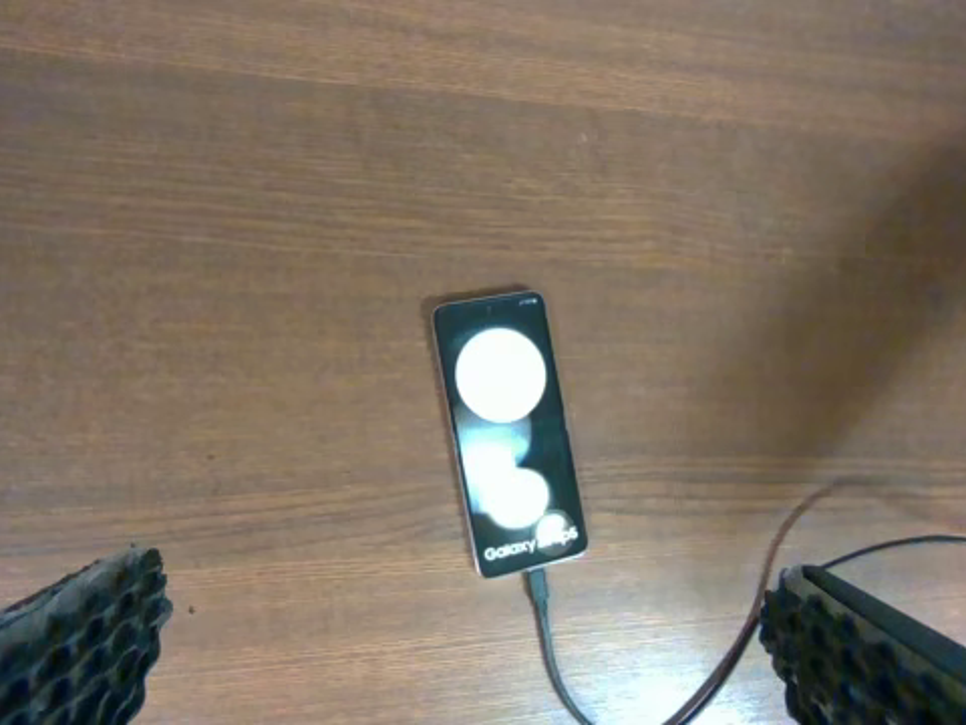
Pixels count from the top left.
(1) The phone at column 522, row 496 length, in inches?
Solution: I'd say 6.6 in.
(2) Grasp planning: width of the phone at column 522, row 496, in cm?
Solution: 7.1 cm, roughly.
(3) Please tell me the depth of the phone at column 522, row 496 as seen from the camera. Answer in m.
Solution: About 0.396 m.
